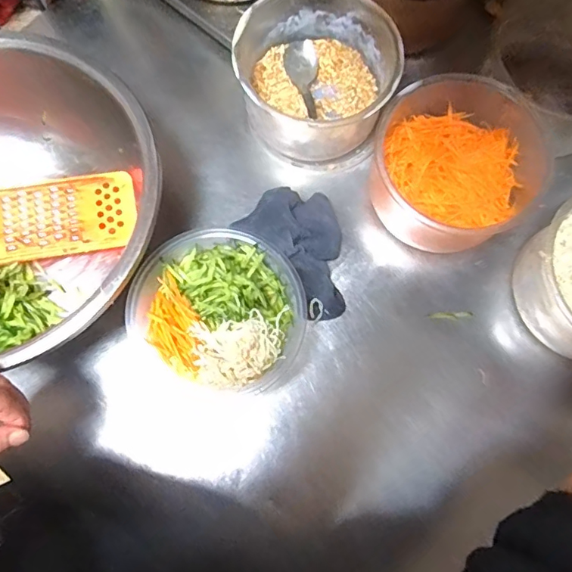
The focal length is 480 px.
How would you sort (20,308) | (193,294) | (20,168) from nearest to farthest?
1. (193,294)
2. (20,308)
3. (20,168)

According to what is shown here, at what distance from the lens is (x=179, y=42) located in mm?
638

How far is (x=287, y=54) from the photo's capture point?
59.4cm

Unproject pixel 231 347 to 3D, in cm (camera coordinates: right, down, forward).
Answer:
(-5.0, 5.7, 45.0)

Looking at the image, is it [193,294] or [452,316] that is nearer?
[193,294]

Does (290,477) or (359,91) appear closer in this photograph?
(290,477)

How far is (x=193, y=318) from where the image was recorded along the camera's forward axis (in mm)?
459

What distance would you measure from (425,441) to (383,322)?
0.13 m

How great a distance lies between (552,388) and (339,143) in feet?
1.15

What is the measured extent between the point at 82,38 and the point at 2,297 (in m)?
0.37

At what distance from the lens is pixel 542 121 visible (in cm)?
56.1

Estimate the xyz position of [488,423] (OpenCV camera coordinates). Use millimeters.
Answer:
(213, 145, 509)

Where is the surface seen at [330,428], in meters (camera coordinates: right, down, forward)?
(0.046, 0.149, 0.505)

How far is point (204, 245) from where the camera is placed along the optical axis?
0.48 m

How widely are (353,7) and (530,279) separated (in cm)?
35.5

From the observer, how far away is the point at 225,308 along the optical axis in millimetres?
458

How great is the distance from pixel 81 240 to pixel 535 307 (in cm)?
48.5

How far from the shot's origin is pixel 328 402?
509 millimetres

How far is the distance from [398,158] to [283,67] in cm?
18.3

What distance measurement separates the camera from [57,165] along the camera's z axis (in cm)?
57.6

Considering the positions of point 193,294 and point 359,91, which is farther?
point 359,91

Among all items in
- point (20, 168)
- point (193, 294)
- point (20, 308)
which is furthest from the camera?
point (20, 168)

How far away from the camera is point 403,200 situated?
0.53 m
